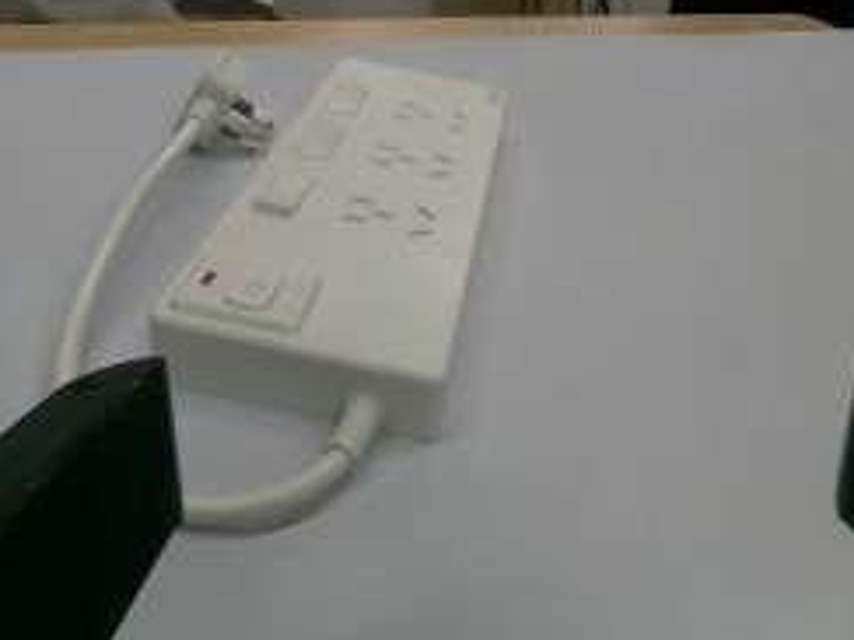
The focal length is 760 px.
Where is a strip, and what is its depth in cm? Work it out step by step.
Position in the image: (362, 222)
Endpoints: (224, 213), (470, 267)
Size in pixels = sqrt((470 - 224)^2 + (267 - 213)^2) = 252 px
True size: about 8.5 cm
Depth = focal length * true size / size in pixels = 760 * 8.5 / 252 = 25.6 cm
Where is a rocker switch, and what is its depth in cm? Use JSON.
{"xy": [257, 295], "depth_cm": 22.0}
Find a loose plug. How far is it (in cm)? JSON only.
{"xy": [229, 103], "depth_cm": 32.0}
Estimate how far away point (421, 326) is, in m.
0.227
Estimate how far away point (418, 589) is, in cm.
18.8
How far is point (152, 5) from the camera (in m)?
1.796
